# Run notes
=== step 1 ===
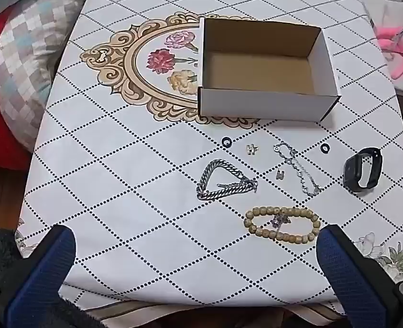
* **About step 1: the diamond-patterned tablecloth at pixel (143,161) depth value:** 14.6 in
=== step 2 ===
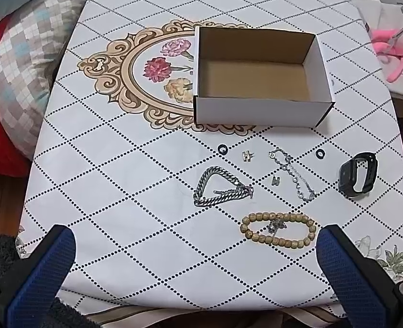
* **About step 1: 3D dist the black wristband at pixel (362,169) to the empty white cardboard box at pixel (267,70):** 8.0 in
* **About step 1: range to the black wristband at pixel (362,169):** 14.6 in
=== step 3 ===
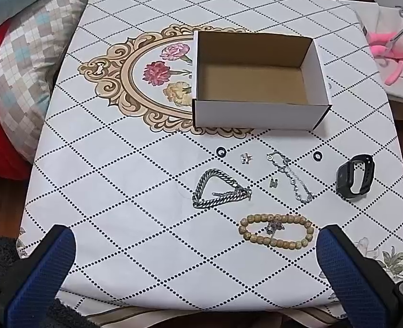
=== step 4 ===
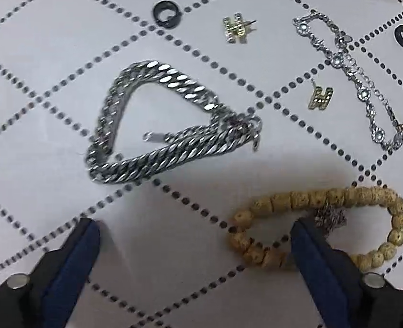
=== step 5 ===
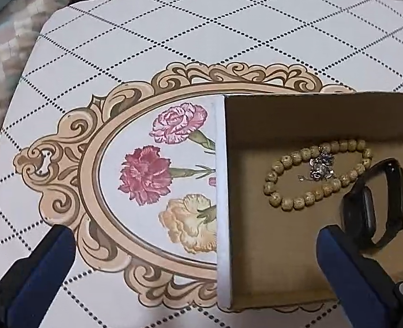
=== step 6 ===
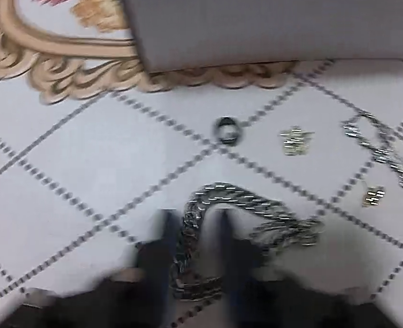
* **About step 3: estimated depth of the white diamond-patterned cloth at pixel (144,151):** 15.4 in
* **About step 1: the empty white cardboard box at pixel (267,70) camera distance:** 16.4 in
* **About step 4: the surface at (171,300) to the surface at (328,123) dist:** 4.3 in
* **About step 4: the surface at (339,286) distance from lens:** 2.8 in
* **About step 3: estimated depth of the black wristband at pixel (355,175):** 15.1 in
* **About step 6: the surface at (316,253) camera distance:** 5.0 in
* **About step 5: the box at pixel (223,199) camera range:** 5.7 in
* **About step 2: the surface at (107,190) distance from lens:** 14.4 in
